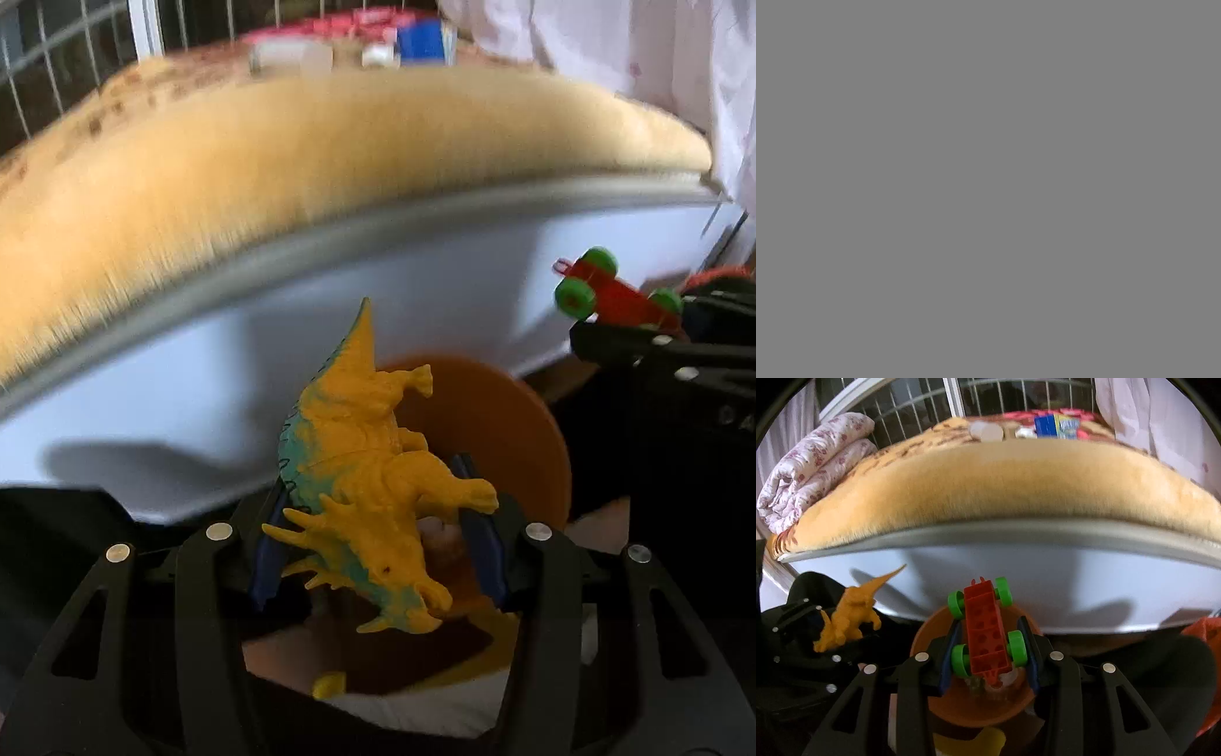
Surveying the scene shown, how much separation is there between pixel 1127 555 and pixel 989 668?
0.227 metres

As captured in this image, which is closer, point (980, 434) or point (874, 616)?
point (874, 616)

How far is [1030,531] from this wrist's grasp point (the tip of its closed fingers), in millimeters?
96

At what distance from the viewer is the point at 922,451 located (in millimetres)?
317

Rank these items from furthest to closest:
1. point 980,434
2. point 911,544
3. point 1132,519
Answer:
point 980,434
point 911,544
point 1132,519

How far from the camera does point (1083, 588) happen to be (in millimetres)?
273

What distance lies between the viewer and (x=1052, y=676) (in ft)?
0.218

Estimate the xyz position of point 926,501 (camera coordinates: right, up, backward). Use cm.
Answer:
(-5.6, 7.0, -14.2)

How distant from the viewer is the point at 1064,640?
18.36 inches

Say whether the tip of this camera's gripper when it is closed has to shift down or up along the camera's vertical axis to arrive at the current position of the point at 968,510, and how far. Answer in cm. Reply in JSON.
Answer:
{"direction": "up", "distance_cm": 9.6}

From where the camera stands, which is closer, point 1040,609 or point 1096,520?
point 1096,520

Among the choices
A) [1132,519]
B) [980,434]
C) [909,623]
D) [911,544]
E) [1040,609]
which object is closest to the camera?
[1132,519]

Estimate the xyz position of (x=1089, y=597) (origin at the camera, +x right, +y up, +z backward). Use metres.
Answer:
(0.183, -0.032, -0.293)

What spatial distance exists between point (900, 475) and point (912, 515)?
5.2 centimetres

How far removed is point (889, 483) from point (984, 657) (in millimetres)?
187

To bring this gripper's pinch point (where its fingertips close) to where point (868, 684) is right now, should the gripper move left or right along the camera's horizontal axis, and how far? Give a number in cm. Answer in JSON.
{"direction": "left", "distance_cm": 5.2}

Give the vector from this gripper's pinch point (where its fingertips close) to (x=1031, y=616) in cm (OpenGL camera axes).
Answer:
(9.3, -4.6, -26.1)

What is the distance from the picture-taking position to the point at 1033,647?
82 millimetres

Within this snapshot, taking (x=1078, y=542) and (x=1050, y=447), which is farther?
(x=1078, y=542)

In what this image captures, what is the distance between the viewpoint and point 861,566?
0.313 meters

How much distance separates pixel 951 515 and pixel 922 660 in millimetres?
122

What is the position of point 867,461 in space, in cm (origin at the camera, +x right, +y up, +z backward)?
(-43.4, 41.9, -41.7)

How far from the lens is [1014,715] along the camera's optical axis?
0.207 m

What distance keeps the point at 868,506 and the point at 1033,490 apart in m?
0.172

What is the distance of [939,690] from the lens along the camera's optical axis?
6.4 cm

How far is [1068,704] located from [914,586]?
356 mm

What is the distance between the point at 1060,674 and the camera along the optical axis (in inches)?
2.47
